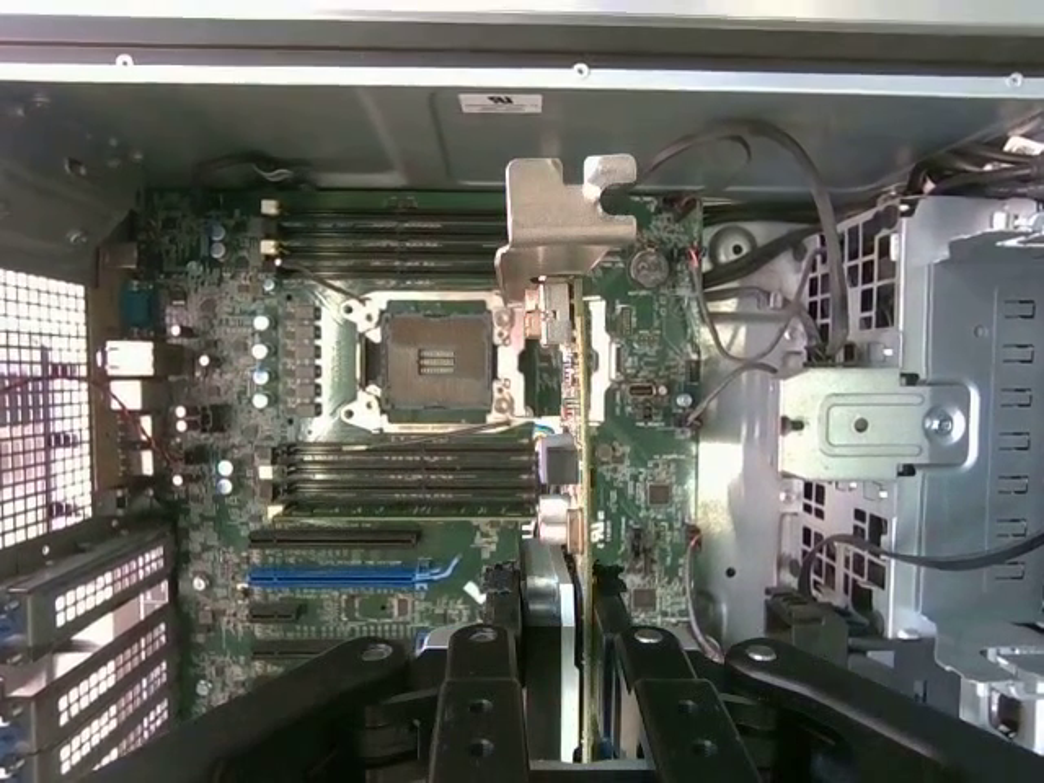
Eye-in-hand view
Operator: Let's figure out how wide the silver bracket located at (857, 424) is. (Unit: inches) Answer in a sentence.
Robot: The estimated width of the silver bracket located at (857, 424) is 2 in.
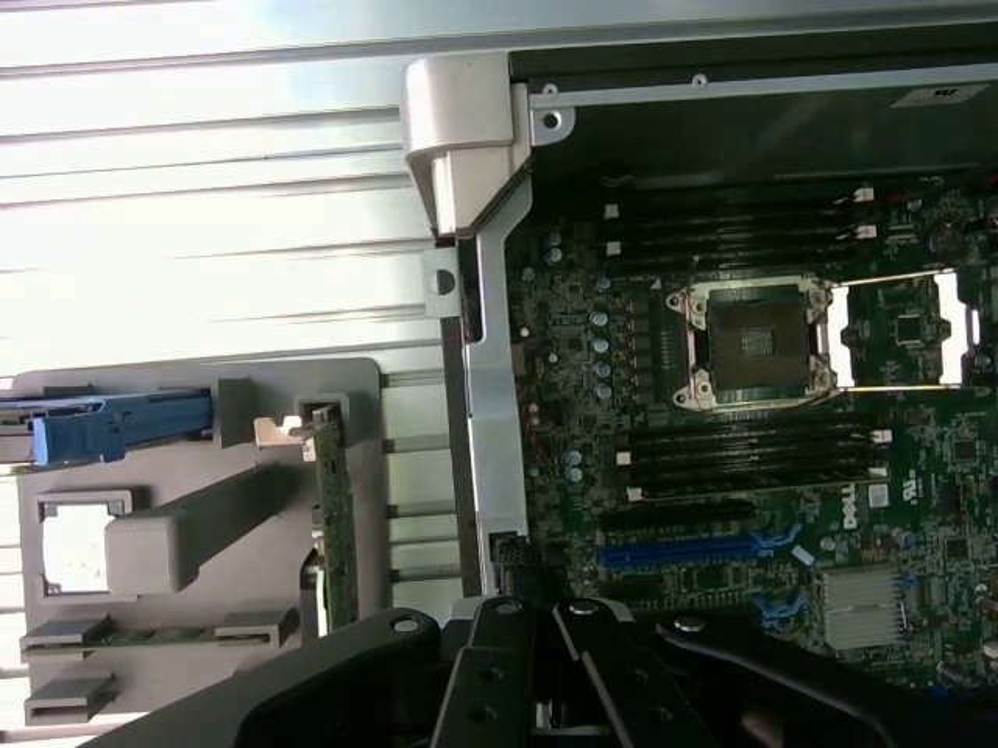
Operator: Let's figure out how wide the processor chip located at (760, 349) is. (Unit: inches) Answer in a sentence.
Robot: The estimated width of the processor chip located at (760, 349) is 2 in.
